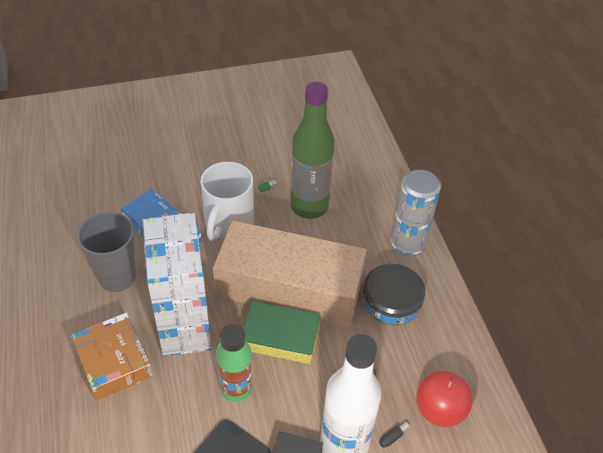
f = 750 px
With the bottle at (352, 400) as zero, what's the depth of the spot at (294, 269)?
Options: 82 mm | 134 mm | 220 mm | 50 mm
220 mm
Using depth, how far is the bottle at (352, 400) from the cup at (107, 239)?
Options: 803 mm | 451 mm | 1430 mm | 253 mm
451 mm
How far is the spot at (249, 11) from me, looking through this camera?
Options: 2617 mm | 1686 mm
2617 mm
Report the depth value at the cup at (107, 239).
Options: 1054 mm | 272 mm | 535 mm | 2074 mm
1054 mm
